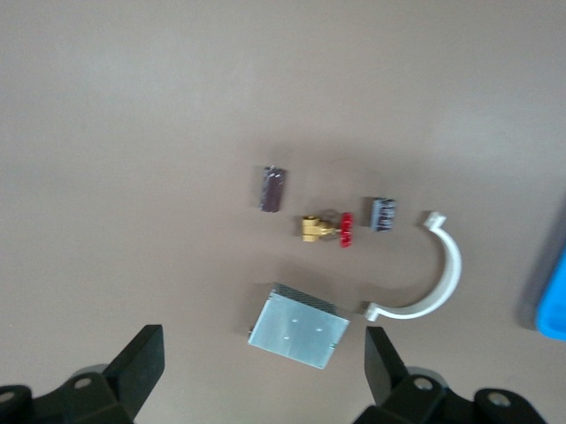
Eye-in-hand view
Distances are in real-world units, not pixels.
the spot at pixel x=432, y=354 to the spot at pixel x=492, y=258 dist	7.7in
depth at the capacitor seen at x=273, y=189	19.2in
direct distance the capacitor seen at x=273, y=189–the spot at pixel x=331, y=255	5.7in
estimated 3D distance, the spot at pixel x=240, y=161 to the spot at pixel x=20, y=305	16.9in
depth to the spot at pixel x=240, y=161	19.6in
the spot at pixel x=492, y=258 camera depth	21.6in
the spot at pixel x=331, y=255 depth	21.3in
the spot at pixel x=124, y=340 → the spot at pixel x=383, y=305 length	17.2in
